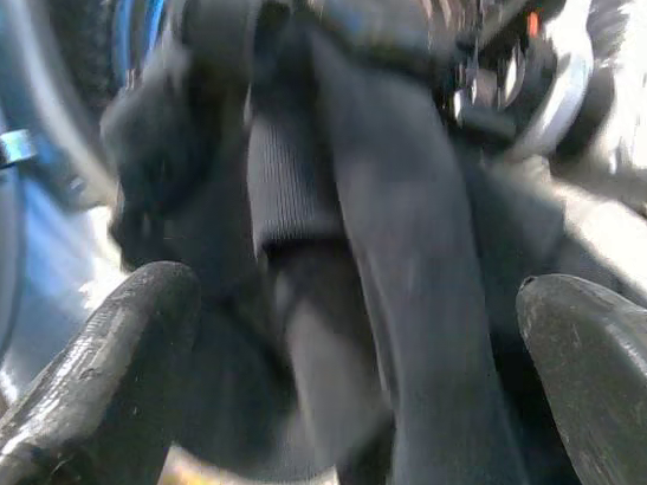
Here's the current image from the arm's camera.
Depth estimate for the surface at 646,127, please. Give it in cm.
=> 19.5 centimetres.
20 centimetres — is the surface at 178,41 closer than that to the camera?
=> Yes.
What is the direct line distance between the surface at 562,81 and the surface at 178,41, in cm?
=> 14.8 centimetres.
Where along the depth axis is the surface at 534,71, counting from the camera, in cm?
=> 19.7 centimetres.
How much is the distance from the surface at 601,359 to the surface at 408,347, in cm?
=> 4.8 centimetres.
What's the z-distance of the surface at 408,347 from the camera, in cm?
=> 11.6 centimetres.
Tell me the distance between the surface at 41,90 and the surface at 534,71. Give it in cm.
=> 27.5 centimetres.
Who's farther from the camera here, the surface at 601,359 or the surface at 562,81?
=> The surface at 562,81.
